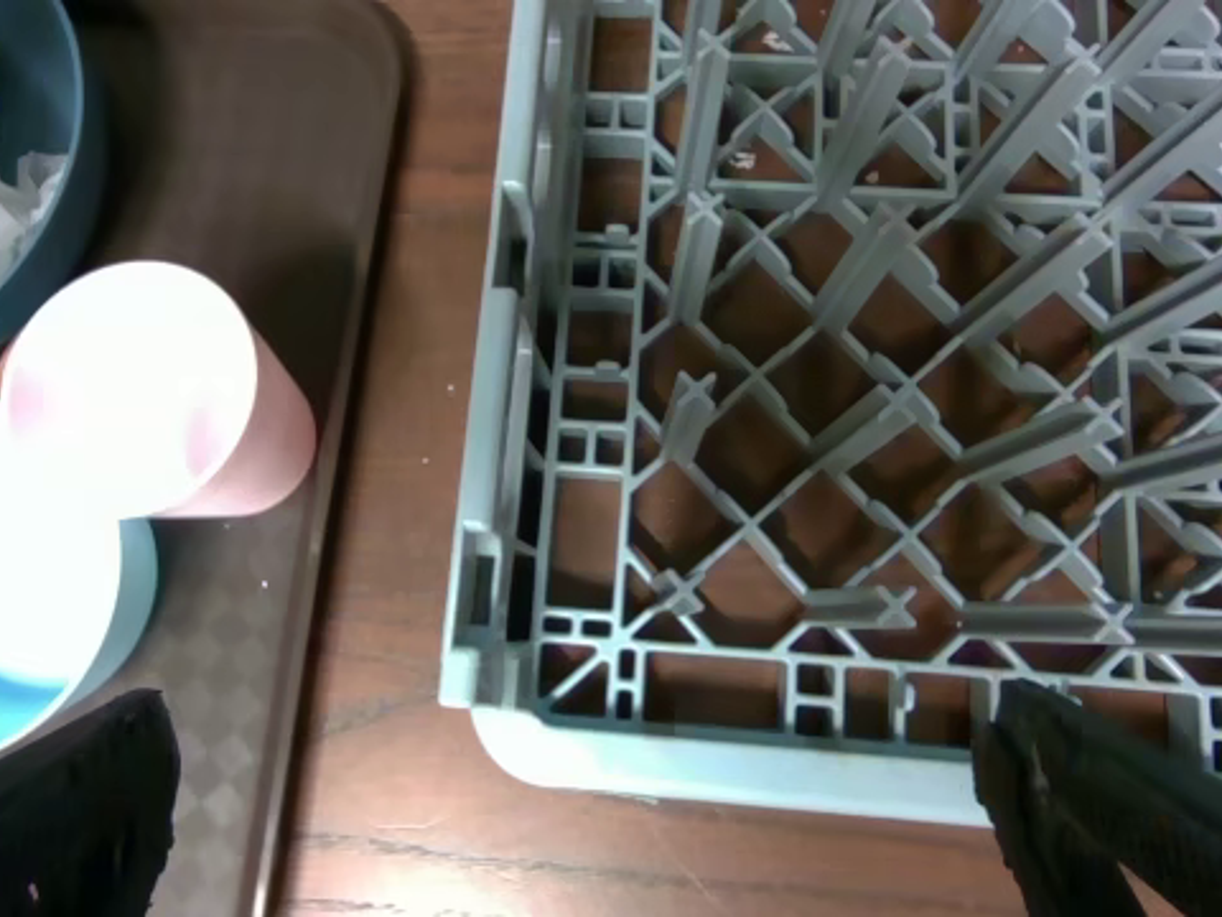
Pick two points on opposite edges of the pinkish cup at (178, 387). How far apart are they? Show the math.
Actual size ~ 7.3 cm
Opposite edges: (74, 492), (245, 321)
Size in the image = sqrt((245 - 74)**2 + (492 - 321)**2) = 242 px
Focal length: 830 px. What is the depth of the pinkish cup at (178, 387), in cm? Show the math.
Distance = focal length * actual size / size in the image = 830 * 7.3 / 242 = 25.0 cm
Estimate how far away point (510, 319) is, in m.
0.221
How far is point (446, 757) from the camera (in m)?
0.291
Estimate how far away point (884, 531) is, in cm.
29.4
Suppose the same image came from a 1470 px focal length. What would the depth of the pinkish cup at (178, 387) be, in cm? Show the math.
Distance = focal length * actual size / size in the image = 1470 * 7.3 / 242 = 44.3 cm
